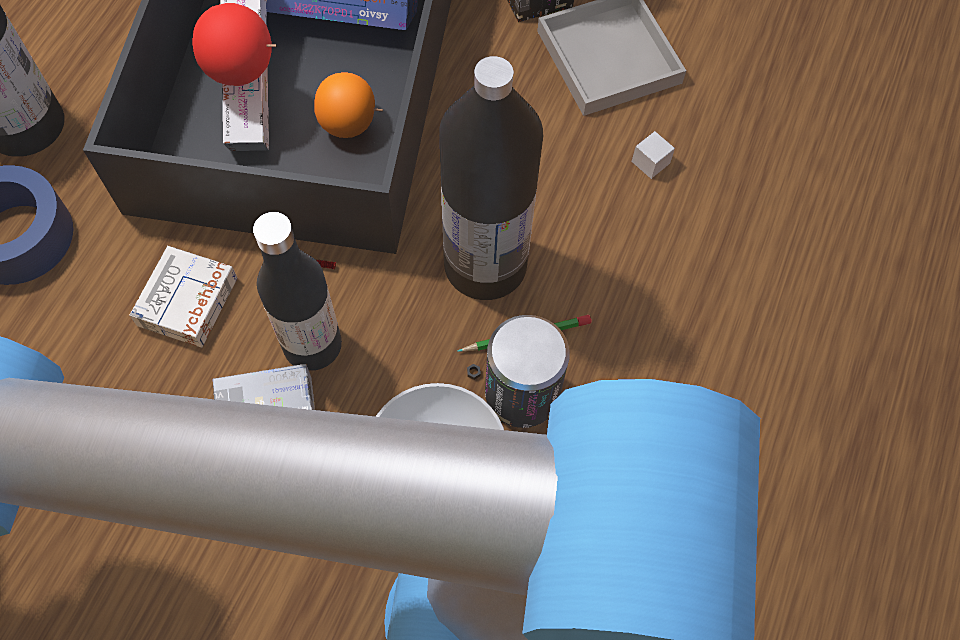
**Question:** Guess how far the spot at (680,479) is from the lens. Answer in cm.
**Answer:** 45.0

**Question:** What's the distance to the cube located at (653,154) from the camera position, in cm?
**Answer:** 106.8

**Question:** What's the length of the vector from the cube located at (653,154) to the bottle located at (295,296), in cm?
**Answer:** 43.9

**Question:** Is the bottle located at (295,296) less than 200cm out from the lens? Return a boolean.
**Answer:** true

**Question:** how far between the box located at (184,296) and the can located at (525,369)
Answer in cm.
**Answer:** 36.3

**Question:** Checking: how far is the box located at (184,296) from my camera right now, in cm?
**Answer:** 99.0

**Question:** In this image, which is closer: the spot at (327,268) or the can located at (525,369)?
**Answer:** can located at (525,369)

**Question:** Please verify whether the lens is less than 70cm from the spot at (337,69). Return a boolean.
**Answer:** false

